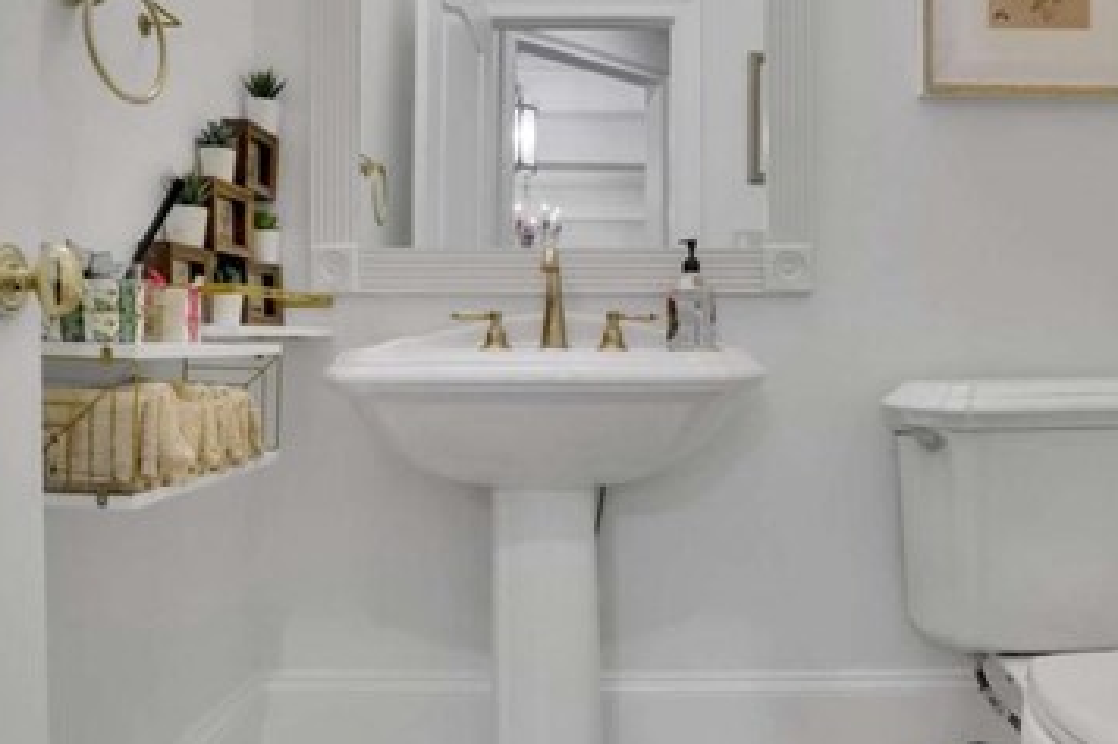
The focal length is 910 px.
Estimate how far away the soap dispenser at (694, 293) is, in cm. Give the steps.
Edge pixels: (691, 237), (690, 349)
Real size: about 19.8 cm
Size in the image = sqrt((691 - 690)^2 + (349 - 237)^2) = 112 px
Distance from the camera = focal length * real size / size in the image = 910 * 19.8 / 112 = 160.9 cm
